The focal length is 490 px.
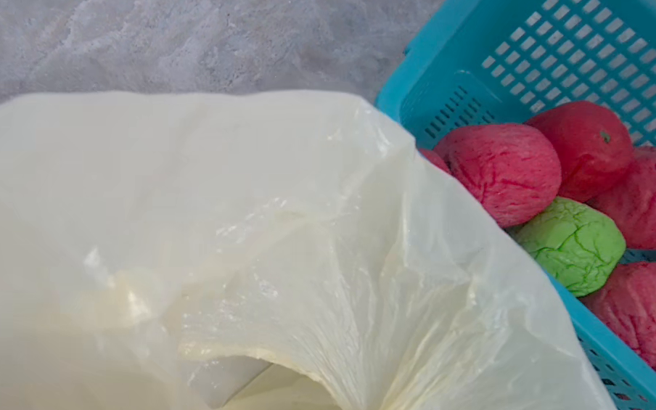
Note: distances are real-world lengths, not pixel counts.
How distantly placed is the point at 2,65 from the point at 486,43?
1.229 ft

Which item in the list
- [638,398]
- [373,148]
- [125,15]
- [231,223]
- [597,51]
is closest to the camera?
[231,223]

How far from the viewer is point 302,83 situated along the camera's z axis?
0.393 meters

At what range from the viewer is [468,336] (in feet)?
0.603

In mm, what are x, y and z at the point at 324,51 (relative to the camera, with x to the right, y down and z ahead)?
(-7, -115, 417)

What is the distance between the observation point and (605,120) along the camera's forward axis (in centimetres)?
41.2

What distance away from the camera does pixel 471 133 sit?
1.197 ft

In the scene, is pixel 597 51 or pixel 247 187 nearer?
pixel 247 187

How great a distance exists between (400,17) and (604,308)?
265mm

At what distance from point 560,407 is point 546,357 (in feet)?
0.055

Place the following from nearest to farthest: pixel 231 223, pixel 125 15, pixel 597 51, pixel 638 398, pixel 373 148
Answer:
pixel 231 223 < pixel 373 148 < pixel 638 398 < pixel 125 15 < pixel 597 51

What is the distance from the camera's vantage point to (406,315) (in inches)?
7.23

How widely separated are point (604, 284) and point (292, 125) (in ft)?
0.973

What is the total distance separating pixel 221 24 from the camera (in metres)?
0.379

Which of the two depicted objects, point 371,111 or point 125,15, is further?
point 125,15

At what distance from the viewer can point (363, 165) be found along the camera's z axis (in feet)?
0.581

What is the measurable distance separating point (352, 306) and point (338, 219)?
0.100 feet

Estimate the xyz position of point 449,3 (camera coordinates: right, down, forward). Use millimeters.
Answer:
(65, -109, 327)

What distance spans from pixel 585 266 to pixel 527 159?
73 mm

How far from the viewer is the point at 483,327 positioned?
0.184 meters

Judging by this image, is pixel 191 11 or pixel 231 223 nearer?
pixel 231 223

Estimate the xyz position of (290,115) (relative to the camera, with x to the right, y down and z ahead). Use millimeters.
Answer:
(-13, -26, 160)

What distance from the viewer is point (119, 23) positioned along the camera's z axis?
13.21 inches
